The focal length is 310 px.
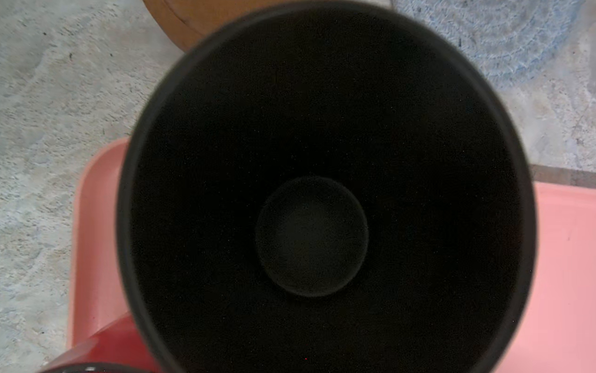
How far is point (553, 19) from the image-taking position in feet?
0.571

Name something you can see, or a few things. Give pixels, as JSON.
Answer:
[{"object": "black cup", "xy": [312, 231]}]

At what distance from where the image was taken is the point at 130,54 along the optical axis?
17.8 cm

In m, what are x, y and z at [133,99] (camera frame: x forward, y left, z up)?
(0.177, 0.089, 0.043)

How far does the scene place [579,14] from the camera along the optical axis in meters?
0.180

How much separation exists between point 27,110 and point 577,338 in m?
0.337

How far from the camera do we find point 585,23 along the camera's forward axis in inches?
7.11

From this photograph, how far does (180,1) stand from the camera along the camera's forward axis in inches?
6.65

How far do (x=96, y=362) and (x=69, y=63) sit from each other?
15.4cm

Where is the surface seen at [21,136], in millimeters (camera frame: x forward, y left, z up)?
(177, 149, 25)

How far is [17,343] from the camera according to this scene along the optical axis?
0.578ft

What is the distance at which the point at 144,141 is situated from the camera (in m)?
0.067

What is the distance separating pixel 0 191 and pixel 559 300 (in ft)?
1.062

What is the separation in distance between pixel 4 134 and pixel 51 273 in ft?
0.243

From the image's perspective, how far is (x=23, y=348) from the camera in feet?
0.578
